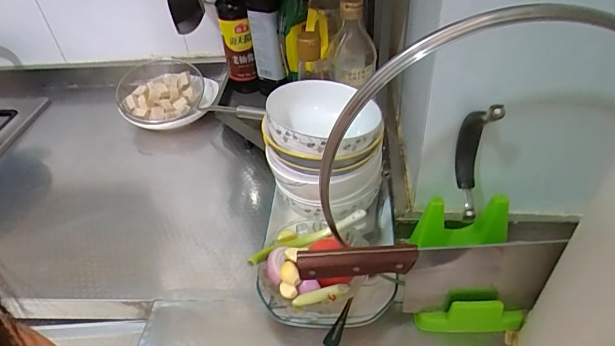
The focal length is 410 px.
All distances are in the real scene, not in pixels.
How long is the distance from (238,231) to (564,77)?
0.465 meters

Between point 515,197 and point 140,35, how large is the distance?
83.0 centimetres

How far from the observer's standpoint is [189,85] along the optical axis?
0.863 m

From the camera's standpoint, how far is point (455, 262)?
1.900ft

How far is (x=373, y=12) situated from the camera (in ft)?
2.543

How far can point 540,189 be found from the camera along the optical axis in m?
0.502

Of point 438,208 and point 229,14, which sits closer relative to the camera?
point 438,208

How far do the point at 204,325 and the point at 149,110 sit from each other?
488 millimetres

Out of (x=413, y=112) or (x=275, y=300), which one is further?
(x=413, y=112)

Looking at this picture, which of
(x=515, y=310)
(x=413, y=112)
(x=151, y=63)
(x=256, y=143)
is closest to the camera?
(x=515, y=310)

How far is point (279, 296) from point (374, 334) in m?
0.125

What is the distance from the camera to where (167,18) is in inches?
33.68

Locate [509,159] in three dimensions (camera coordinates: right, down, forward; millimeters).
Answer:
(238, -16, 479)

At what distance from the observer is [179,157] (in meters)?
0.820

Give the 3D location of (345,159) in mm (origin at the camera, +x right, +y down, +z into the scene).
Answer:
(44, -15, 469)

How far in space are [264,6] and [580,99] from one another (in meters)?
0.542

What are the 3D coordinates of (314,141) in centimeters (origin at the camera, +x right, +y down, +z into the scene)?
(0.8, -3.5, 45.3)

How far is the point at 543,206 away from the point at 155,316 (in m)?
0.509

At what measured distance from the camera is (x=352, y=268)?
0.409 meters

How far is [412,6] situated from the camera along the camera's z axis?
70.6cm

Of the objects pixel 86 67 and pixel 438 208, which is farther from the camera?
pixel 86 67

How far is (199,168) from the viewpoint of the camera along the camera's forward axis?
2.479 feet

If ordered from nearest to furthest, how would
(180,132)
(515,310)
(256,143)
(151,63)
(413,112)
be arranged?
(515,310)
(413,112)
(256,143)
(180,132)
(151,63)
